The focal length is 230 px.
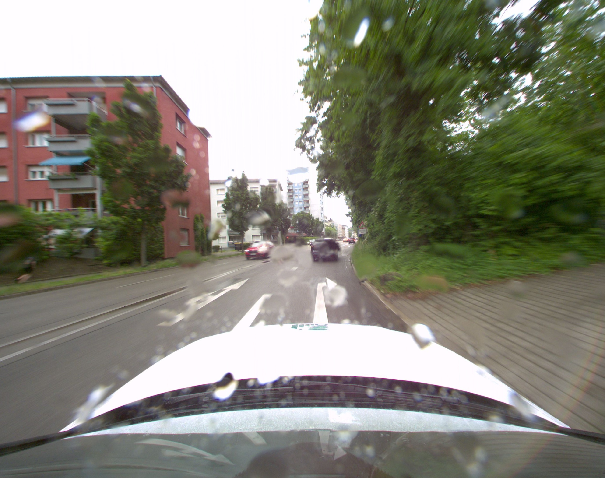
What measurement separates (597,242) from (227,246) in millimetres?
53082

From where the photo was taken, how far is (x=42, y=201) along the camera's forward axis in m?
18.9

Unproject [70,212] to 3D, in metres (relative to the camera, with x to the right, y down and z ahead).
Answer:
(-17.58, -1.83, 16.82)

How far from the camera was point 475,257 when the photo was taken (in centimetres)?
584

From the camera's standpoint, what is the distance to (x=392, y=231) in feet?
31.3

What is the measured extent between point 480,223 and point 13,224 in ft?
64.5

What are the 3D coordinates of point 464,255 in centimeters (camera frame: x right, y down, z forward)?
(406, 46, 584)

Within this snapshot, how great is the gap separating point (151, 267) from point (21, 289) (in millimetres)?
6233

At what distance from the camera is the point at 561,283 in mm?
4375

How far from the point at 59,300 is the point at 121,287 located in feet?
5.91

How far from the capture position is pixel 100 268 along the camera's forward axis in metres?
14.4

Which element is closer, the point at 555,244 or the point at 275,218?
the point at 555,244

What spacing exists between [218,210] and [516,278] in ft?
176

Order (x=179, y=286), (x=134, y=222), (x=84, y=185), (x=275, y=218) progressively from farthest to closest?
1. (x=275, y=218)
2. (x=84, y=185)
3. (x=134, y=222)
4. (x=179, y=286)

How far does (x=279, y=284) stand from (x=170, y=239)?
53.9 feet

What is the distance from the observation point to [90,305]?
5.87 m

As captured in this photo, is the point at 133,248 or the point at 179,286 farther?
the point at 133,248

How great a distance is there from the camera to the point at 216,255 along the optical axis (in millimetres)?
26055

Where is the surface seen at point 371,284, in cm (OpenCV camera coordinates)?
(195, 142, 689)

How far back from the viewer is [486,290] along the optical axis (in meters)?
4.75

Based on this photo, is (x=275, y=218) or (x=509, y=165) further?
(x=275, y=218)

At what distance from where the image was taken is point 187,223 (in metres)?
22.8

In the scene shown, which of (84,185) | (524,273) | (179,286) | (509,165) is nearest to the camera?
(524,273)
